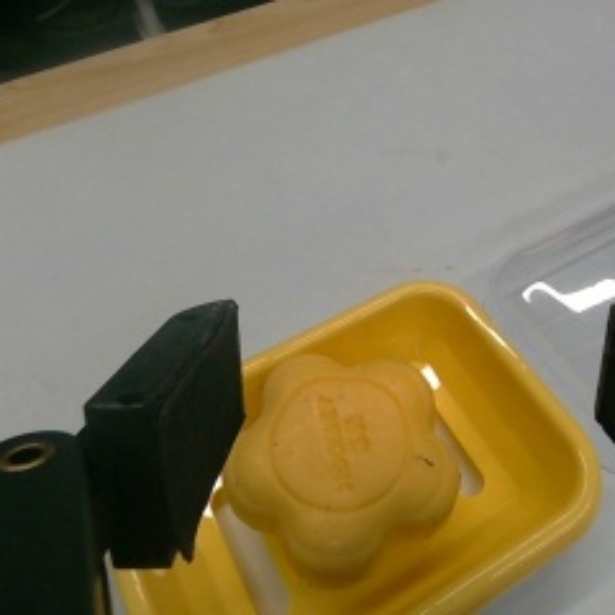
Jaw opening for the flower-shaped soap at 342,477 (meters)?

0.060 m.

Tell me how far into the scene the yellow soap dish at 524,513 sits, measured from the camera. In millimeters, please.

166 mm.

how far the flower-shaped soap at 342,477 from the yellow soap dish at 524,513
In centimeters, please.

6.1 cm.

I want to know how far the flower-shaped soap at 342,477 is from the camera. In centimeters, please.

14.3 cm.

